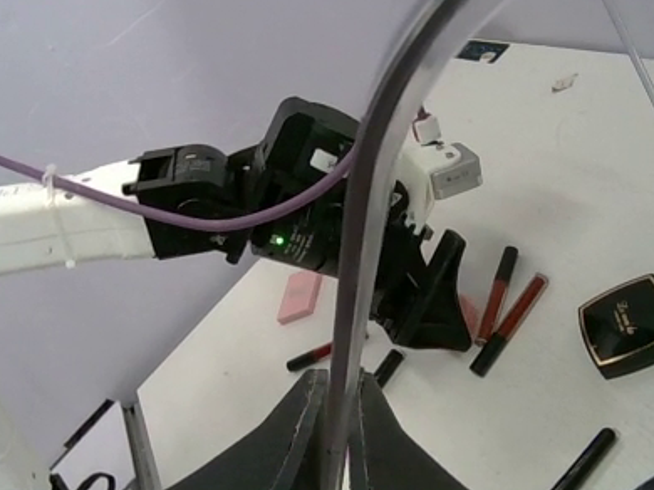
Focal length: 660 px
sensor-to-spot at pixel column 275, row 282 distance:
886 mm
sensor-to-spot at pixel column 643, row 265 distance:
505 mm
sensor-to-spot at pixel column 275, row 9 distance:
895 mm
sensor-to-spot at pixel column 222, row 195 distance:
457 mm
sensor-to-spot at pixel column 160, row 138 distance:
892 mm
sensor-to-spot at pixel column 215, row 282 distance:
983 mm
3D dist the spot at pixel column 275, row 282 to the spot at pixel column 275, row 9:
357 mm
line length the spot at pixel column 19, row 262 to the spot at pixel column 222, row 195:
152 mm
